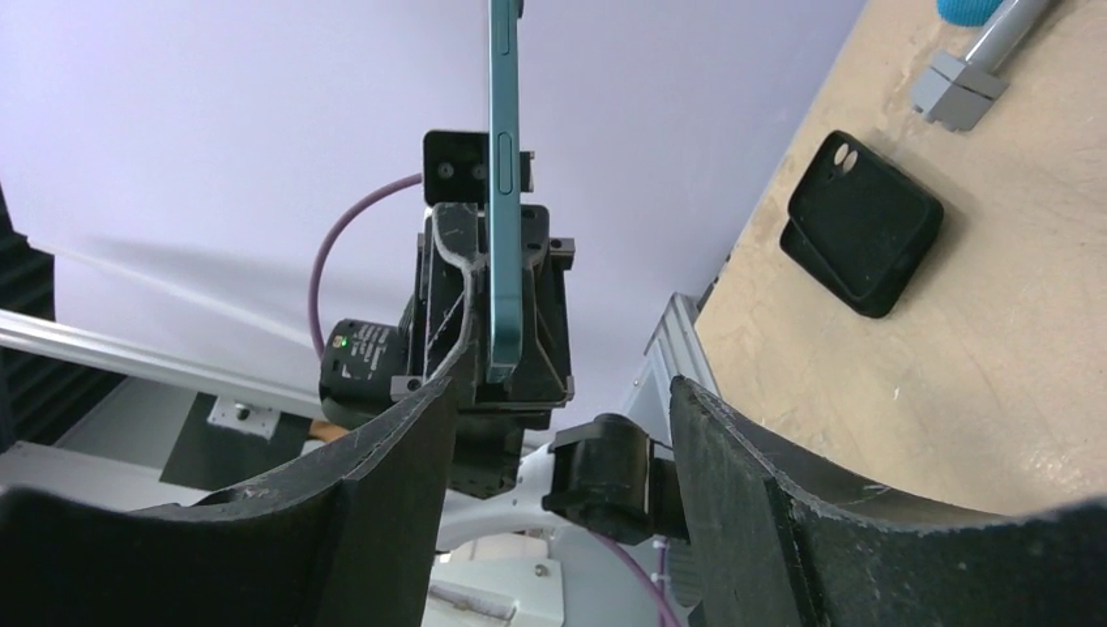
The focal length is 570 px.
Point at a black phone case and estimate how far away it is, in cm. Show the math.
Position in the image: (859, 234)
Edge pixels: (817, 280), (898, 169)
Span in the image = sqrt((898 - 817)^2 + (280 - 169)^2) = 137 px
Physical span ≈ 9.8 cm
Depth = focal length * physical span / span in the image = 570 * 9.8 / 137 = 40.8 cm
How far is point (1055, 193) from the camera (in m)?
0.278
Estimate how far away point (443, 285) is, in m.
0.251
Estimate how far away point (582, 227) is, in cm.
67.1
